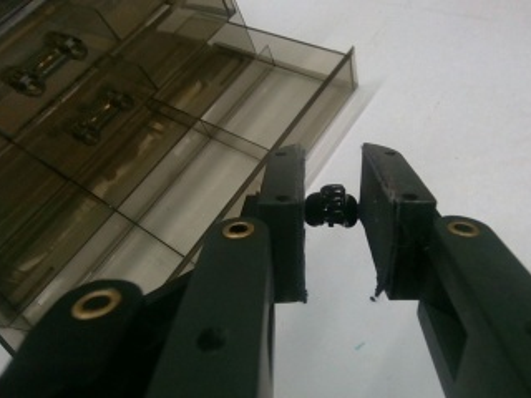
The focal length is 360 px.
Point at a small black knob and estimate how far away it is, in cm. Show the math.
Position in the image: (332, 206)
Opposite edges: (331, 184), (331, 226)
Size in pixels = 226 - 184 = 42 px
True size ~ 1.2 cm
Distance = focal length * true size / size in pixels = 360 * 1.2 / 42 = 10.3 cm
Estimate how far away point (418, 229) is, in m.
0.083
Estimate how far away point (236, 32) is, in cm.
25.1
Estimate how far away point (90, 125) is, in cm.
18.7
